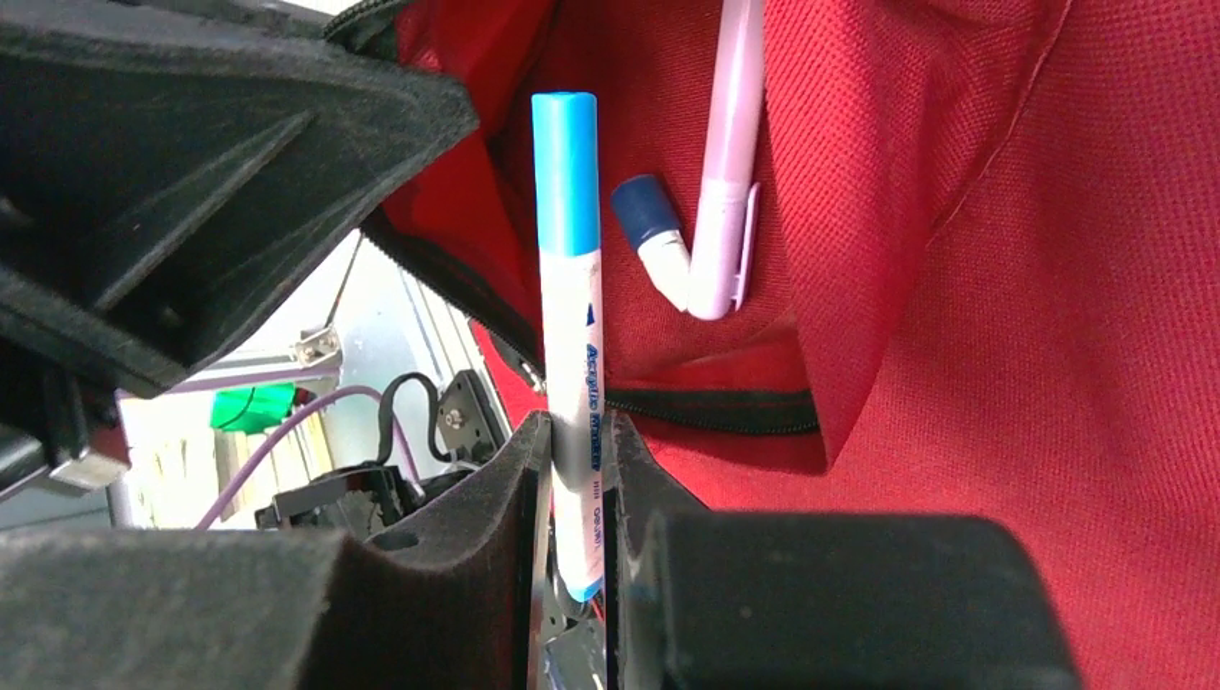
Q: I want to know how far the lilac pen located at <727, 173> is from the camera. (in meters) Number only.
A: 0.187
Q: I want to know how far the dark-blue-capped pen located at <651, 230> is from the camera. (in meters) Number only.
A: 0.225
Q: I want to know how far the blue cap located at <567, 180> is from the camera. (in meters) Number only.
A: 0.118
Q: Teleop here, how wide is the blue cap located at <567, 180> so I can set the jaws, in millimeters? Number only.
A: 12
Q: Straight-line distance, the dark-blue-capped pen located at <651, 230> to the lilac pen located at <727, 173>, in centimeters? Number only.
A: 4.4
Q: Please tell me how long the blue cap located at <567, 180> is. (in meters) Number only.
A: 0.030
